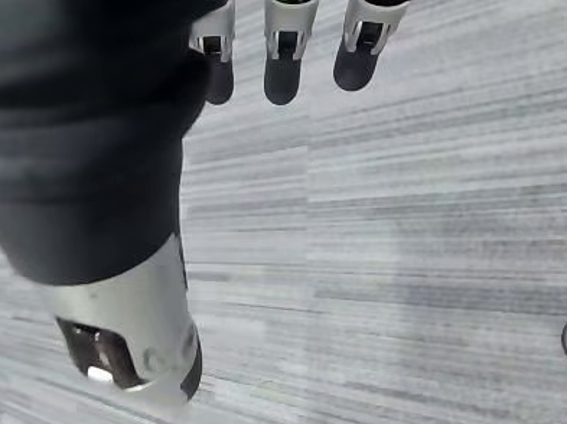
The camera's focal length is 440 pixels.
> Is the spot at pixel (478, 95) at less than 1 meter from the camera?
yes
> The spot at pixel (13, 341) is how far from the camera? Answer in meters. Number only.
1.277
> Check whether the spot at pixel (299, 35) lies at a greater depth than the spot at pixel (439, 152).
no
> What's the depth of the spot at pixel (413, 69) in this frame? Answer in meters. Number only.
0.693
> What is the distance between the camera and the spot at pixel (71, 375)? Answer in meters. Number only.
1.088
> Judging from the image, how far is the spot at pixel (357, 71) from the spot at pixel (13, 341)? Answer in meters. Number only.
1.470
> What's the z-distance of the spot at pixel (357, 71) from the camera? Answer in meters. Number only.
0.170
